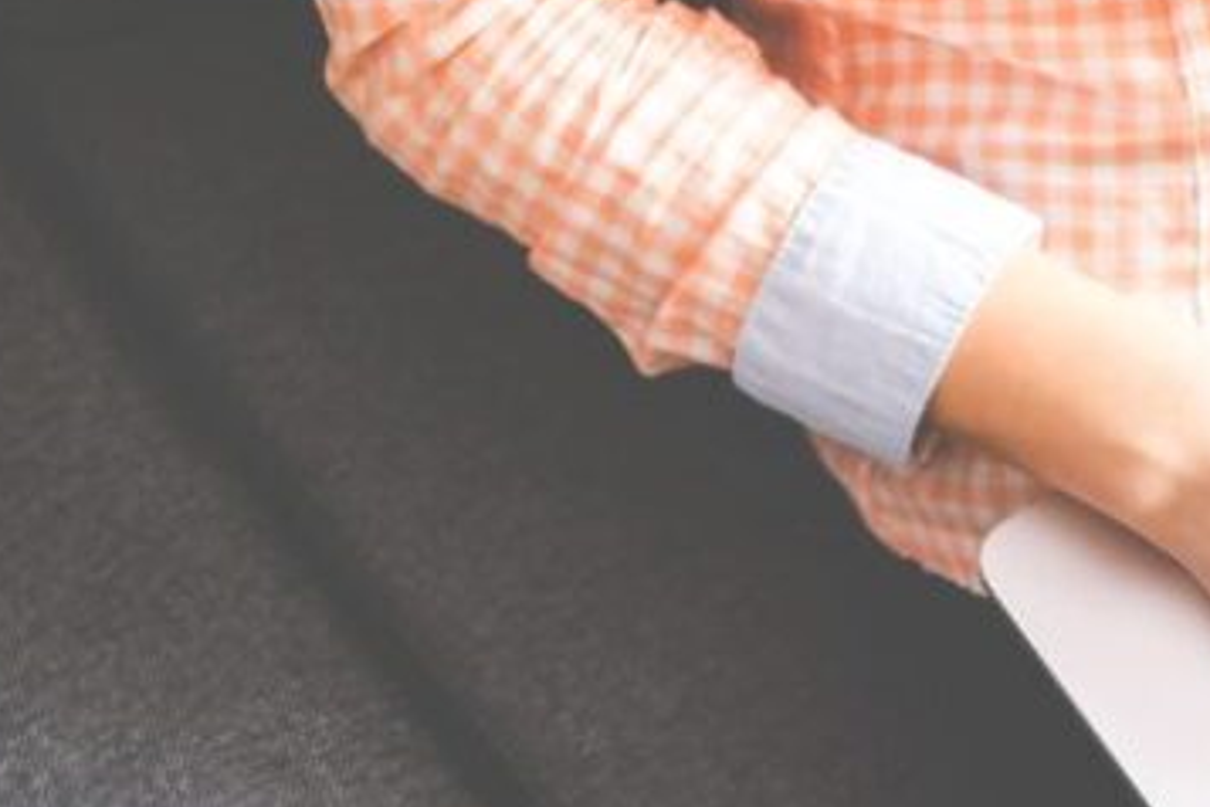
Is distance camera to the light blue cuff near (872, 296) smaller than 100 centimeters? Yes.
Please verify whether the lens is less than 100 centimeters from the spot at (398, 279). Yes.
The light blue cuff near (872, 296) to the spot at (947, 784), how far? 14.8 centimeters.
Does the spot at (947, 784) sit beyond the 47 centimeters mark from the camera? Yes.
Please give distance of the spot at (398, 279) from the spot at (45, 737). 16.6 centimeters.
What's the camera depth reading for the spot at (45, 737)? 78.4 centimeters.
